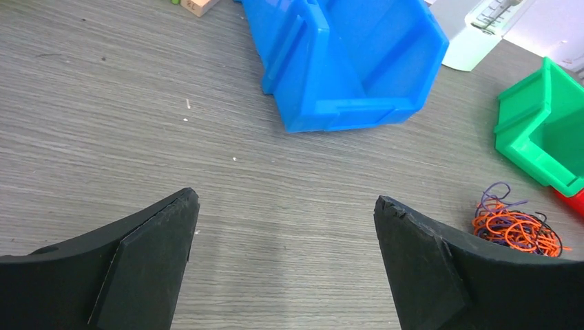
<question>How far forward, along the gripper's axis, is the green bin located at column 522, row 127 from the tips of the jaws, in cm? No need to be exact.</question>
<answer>About 22 centimetres.</answer>
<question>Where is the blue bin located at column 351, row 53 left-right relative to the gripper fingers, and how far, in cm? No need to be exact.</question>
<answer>Roughly 8 centimetres to the right.</answer>
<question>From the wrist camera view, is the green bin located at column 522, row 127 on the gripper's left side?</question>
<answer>No.</answer>
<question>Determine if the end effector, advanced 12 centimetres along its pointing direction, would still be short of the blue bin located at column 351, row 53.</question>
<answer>Yes.</answer>
